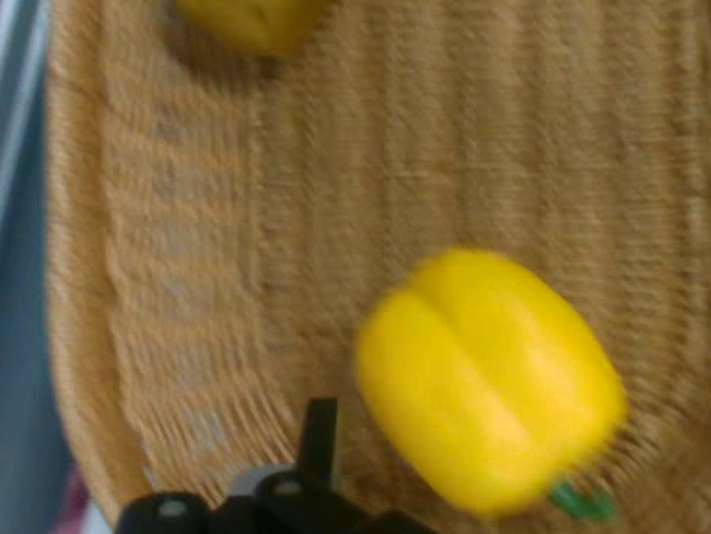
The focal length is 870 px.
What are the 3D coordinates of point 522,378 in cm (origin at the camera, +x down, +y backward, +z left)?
(3.3, -25.3, -4.8)

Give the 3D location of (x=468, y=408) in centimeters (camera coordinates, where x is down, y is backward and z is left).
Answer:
(4.1, -25.4, -3.3)

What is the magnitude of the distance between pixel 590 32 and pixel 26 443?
1.157 feet

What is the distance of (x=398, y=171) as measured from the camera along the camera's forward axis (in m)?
0.340

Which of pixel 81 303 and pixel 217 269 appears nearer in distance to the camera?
pixel 81 303

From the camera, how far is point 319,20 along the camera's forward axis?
34.8cm

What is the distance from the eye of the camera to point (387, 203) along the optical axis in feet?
1.115

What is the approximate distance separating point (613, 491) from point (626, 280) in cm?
7.6

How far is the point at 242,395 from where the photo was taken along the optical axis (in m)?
0.341

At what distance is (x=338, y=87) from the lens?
347 millimetres

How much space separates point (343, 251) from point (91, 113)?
4.17 inches

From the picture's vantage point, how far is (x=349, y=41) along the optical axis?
1.141 ft

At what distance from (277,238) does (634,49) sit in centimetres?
15.3

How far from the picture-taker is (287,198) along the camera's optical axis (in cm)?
34.9

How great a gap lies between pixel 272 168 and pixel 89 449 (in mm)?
127

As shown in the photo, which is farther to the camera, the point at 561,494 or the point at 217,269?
the point at 217,269

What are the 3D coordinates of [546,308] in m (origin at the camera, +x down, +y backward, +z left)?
(0.013, -0.263, -0.058)

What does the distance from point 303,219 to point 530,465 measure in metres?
0.142

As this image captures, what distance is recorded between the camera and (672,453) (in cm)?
31.0

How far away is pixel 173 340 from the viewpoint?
338 mm

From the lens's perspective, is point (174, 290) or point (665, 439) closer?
point (665, 439)
